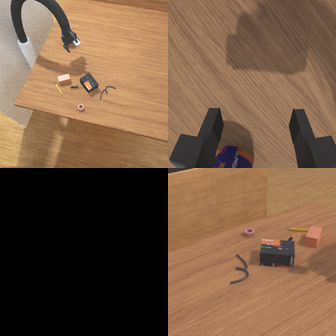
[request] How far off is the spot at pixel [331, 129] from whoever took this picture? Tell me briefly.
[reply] Somewhere near 7.0 in.
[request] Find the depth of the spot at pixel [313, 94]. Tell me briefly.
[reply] Roughly 6.6 in.
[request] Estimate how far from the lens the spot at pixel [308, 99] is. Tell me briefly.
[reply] Roughly 6.7 in from the viewpoint.
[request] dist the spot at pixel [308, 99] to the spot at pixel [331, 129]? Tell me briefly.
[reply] Looks like 3.1 in.
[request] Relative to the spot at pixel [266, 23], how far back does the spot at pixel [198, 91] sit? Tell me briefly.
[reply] About 1.7 in further away.
